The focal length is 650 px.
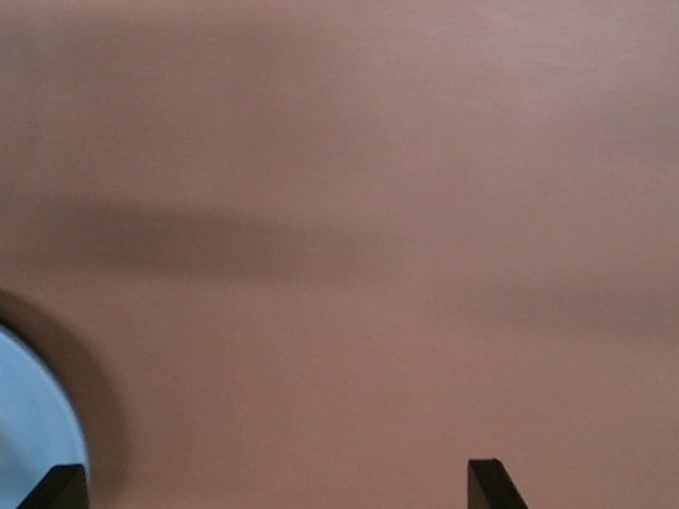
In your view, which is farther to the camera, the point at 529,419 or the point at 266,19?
the point at 529,419

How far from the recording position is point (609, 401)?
37.7 cm

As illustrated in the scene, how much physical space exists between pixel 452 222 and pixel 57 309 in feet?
0.727

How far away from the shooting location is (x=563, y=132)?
325 millimetres

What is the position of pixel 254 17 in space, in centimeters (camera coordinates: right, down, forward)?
(-4.1, -11.4, 30.5)

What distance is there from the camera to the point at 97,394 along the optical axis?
37.3cm

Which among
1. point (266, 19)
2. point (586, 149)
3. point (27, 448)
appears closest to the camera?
point (266, 19)

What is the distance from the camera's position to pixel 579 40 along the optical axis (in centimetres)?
31.0

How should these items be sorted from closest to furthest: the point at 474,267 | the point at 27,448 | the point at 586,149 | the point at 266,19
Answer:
the point at 266,19
the point at 586,149
the point at 474,267
the point at 27,448

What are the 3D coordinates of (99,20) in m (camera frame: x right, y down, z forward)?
(-0.116, -0.113, 0.304)

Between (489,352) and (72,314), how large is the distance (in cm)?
23.4

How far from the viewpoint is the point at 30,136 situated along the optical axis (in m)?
0.322

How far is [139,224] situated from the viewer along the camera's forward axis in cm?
33.9

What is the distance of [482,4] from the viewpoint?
0.304 meters

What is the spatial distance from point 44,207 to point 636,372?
33.9cm

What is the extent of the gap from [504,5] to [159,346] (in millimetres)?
254

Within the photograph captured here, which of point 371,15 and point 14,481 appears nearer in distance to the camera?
point 371,15

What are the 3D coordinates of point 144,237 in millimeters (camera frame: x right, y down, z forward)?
(-104, -9, 341)

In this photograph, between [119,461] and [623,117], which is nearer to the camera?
[623,117]

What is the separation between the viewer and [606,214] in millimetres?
340

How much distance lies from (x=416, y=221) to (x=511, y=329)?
84mm

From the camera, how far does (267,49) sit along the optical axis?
31.0 cm

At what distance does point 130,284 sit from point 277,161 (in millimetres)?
107
